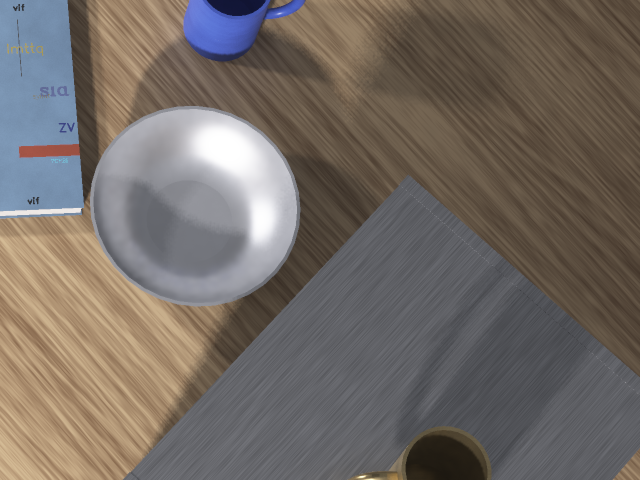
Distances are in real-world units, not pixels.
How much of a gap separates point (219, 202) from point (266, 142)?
7.0 centimetres

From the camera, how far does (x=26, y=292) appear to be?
2.613 m

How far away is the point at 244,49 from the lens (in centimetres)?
270.2

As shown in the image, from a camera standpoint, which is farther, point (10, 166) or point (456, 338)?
point (10, 166)

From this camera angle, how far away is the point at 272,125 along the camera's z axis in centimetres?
270.0

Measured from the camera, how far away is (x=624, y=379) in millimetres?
2384

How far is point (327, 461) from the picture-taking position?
232.3 centimetres

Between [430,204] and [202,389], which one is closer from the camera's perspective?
[430,204]

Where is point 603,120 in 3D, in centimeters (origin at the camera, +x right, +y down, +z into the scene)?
(26.0, -11.0, 275.5)

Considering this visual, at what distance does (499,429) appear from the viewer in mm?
2354

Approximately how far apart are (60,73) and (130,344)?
0.826 feet

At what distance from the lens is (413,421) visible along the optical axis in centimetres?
234.4

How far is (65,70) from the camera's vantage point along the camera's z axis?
266.2 centimetres

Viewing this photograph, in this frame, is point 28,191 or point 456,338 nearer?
point 456,338

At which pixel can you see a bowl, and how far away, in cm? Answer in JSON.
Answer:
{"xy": [195, 206], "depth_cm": 266.0}

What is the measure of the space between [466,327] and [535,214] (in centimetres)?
36.0

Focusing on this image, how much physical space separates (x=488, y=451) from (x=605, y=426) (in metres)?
0.098

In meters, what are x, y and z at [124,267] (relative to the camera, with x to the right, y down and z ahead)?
(-0.170, 0.024, 2.602)
